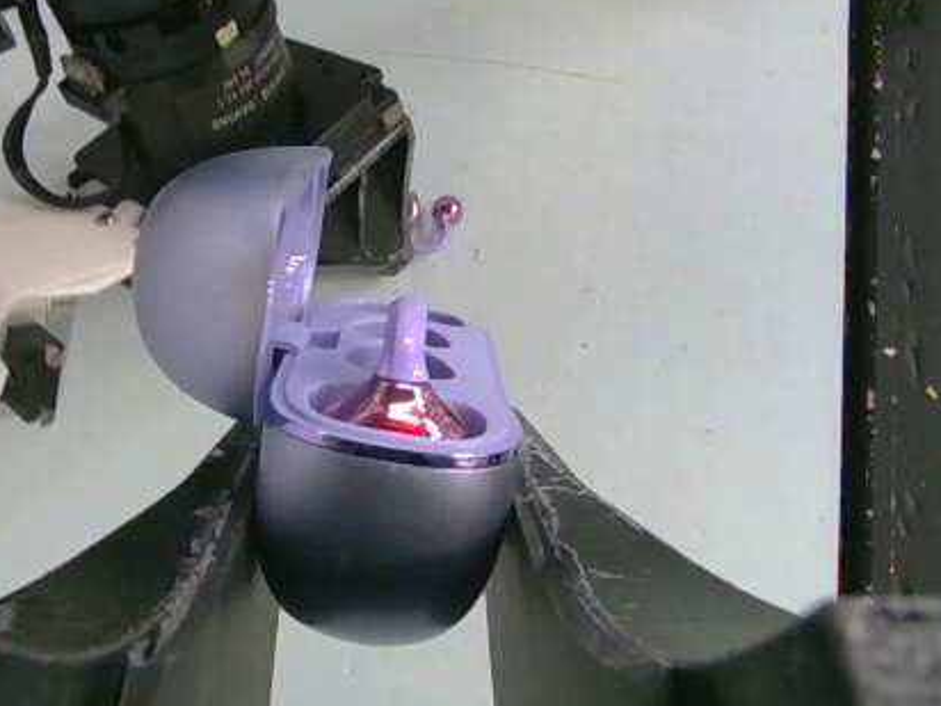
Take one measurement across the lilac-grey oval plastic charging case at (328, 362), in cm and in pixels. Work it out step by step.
Physical size ≈ 5.9 cm
Edge pixels: (224, 158), (458, 618)
Apparent size = √((458 − 224)² + (618 − 158)²) = 516 px
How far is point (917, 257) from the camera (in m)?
0.386
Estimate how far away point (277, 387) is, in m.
0.107
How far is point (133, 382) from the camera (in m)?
0.391
